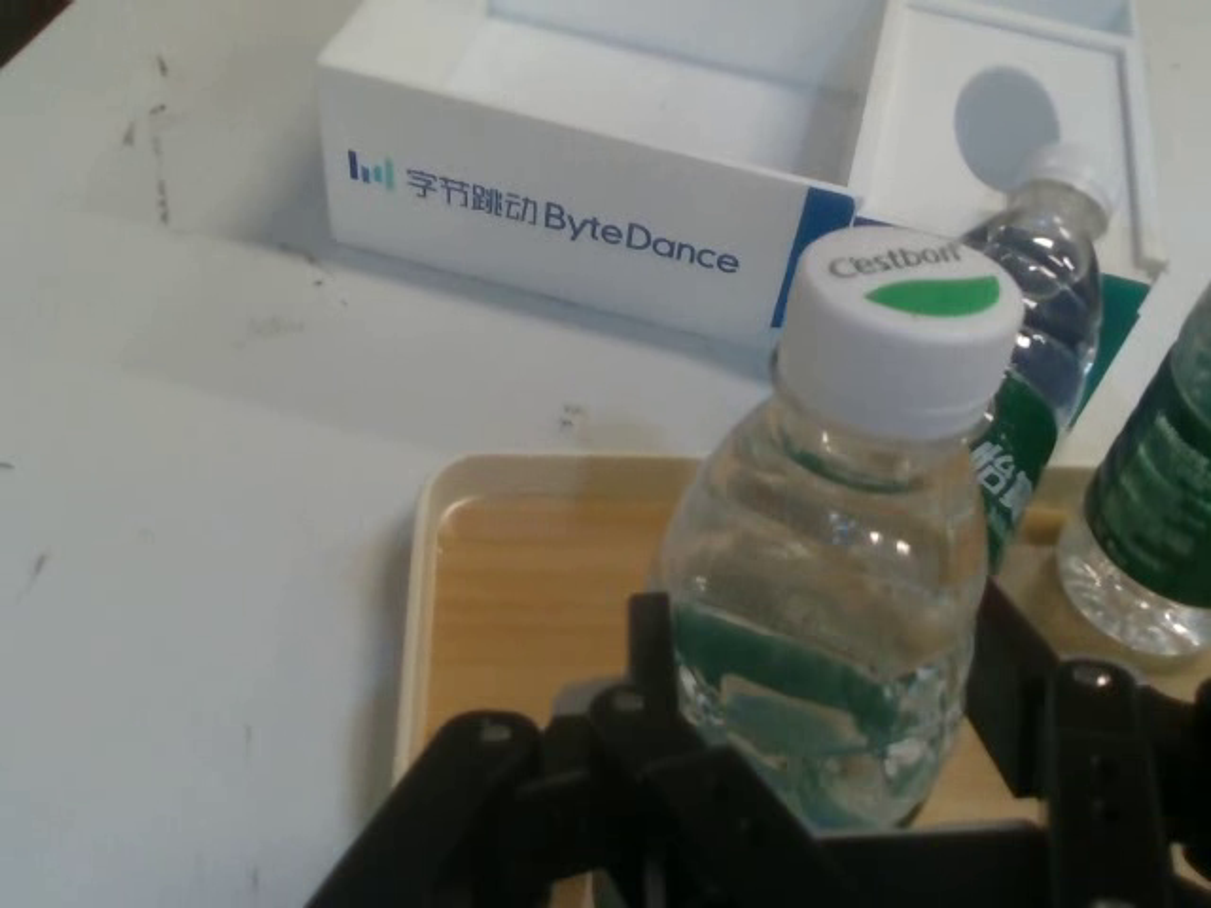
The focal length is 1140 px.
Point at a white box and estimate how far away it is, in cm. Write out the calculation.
Location: (640, 159)
Edge pixels: (326, 172), (1149, 172)
Size in pixels = 1149 - 326 = 823 px
True size ~ 30.4 cm
Depth = focal length * true size / size in pixels = 1140 * 30.4 / 823 = 42.1 cm
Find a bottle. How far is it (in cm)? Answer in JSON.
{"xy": [822, 562], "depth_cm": 16.4}
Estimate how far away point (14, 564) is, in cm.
34.9
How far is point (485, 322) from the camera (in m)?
0.441
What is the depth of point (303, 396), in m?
0.406
